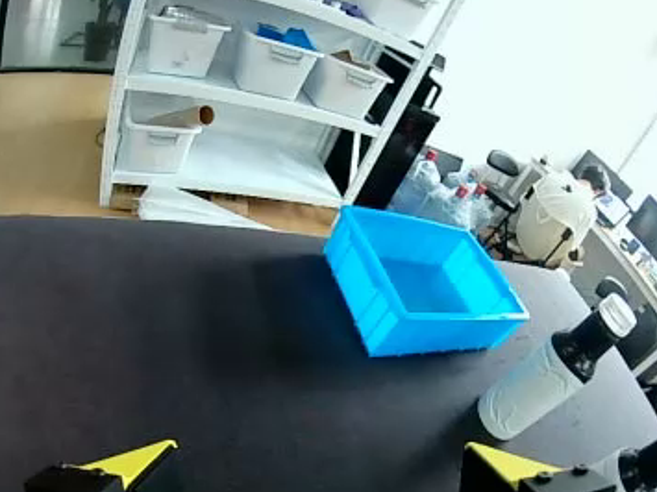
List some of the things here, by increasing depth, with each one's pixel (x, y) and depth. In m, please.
- white bottle: [563, 363]; 0.318 m
- blue plastic bin: [408, 283]; 0.509 m
- white storage basket: [263, 65]; 1.202 m
- white metal shelf: [219, 87]; 1.209 m
- cardboard tube: [198, 115]; 1.302 m
- white storage basket: [152, 148]; 1.324 m
- white storage basket: [335, 84]; 1.342 m
- white metal shelf: [217, 161]; 1.638 m
- white bottle: [422, 176]; 2.014 m

